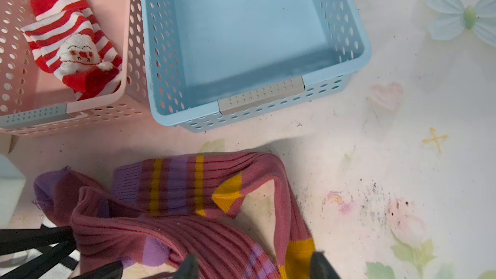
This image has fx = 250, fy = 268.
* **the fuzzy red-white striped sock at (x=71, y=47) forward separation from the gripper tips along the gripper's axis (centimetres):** 24.9
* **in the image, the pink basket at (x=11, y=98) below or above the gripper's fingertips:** above
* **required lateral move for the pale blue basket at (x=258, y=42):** right
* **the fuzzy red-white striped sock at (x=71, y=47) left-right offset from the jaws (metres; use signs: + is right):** -0.219
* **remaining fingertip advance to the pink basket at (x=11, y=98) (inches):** 9.9
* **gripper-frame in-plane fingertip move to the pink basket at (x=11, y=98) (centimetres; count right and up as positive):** (-32.4, -4.1)
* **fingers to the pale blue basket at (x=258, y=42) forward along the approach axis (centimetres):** 29.0
